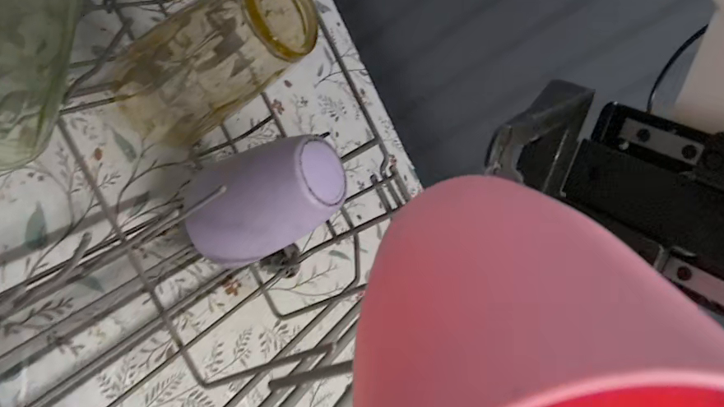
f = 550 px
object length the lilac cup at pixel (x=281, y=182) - 4.7 inches
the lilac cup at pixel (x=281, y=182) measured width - 2.6 inches
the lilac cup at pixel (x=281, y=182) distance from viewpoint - 14.0 inches
